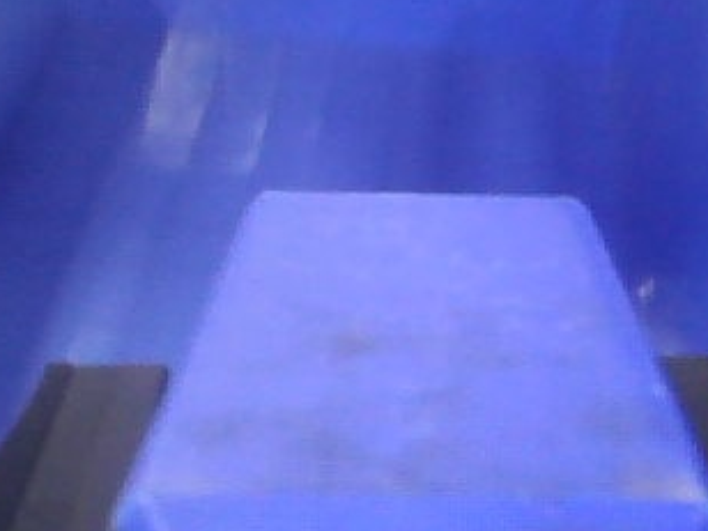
Q1. Please tell me the depth of the spot at pixel x=26, y=419 as seen from the camera.
A1. I'd say 10.3 centimeters.

Q2. What's the distance to the spot at pixel x=125, y=221 from the camera position?
A2. Its depth is about 53.8 centimeters.

Q3. Say the depth of the spot at pixel x=118, y=88.
A3. 60.2 centimeters or so.

Q4. The spot at pixel x=350, y=51 vs the spot at pixel x=295, y=378: how much deeper into the scene is the first?
A4. Something like 53.5 centimeters.

Q5. How far from the camera would you say the spot at pixel x=587, y=3 is?
A5. I'd say 60.2 centimeters.

Q6. What's the depth to the spot at pixel x=403, y=226?
A6. I'd say 11.5 centimeters.

